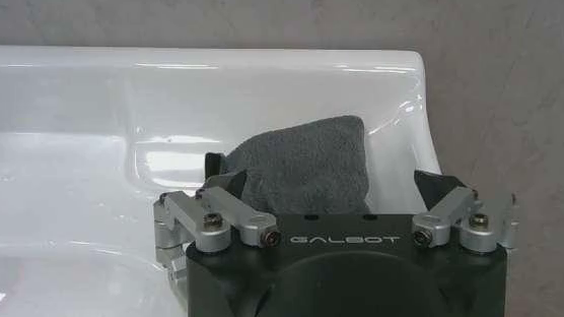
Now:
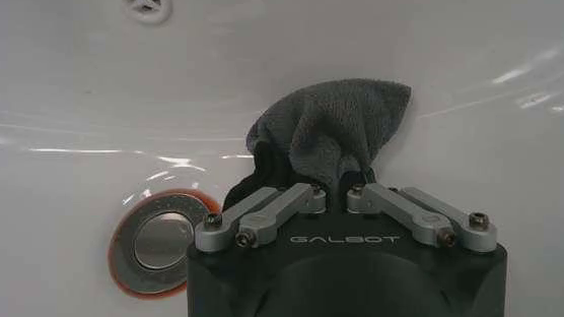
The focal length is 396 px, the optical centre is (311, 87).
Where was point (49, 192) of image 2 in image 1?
out of view
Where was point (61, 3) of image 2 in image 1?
out of view
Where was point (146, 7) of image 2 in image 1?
out of view
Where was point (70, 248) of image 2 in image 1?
out of view
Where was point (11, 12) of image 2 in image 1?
out of view
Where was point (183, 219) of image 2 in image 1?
out of view
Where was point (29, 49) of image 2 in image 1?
out of view
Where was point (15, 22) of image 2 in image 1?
out of view
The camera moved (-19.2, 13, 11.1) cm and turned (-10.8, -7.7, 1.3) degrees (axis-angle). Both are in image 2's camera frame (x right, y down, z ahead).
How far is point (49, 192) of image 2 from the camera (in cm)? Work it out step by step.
Match in image 1: out of view, so can't triangulate
Estimated depth ≈ 24.3 cm
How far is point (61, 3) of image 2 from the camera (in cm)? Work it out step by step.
Match in image 1: out of view, so can't triangulate
Estimated depth ≈ 21.5 cm
